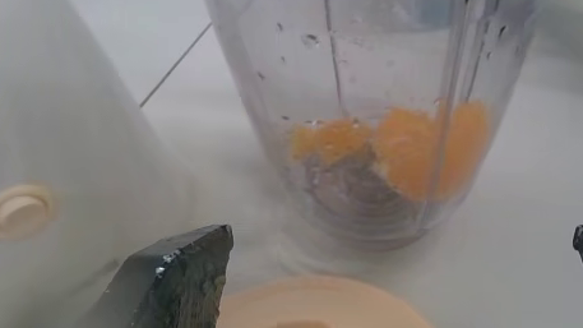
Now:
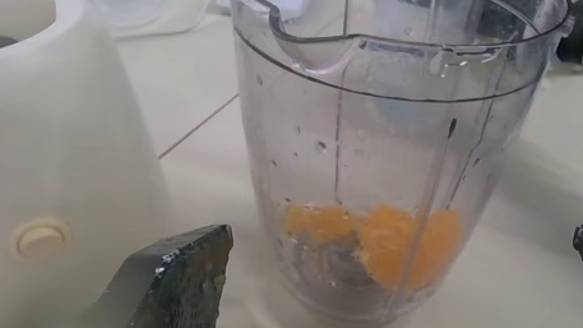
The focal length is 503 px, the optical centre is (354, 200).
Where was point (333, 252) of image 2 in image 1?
[349, 169]
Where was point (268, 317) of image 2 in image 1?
[291, 251]
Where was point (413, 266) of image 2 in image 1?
[441, 169]
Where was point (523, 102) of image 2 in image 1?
out of view
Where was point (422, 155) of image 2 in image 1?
[436, 32]
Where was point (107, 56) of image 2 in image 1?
out of view
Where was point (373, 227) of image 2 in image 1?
[389, 133]
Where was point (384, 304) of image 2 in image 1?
[414, 217]
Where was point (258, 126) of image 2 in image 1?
[233, 34]
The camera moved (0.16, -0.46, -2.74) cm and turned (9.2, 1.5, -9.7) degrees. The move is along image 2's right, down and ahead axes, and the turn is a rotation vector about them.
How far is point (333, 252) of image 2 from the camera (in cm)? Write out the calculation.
In image 1: (349, 169)
Lens distortion: small
Without the rotation = (349, 169) rotated by (-9.2, -1.5, 9.7) degrees = (334, 248)
Parallax in y = 248 − 252 = -4 px, too small to triangulate
Depth by eye ≈ 22.0 cm
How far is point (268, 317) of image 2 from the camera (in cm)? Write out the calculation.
In image 1: (291, 251)
Lens distortion: small
Without the rotation = (291, 251) rotated by (-9.2, -1.5, 9.7) degrees = (261, 322)
Parallax in x = 261 − 268 = -7 px, too small to triangulate
Depth by eye ≈ 27.2 cm
